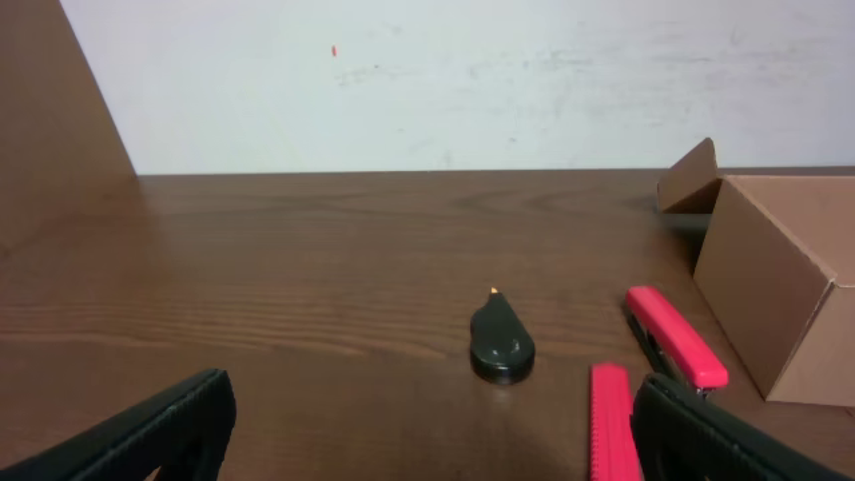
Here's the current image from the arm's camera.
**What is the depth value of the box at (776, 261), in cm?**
27.2 cm

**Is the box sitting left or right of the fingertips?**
right

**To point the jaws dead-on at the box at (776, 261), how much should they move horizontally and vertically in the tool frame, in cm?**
right: 22.0 cm and down: 5.9 cm

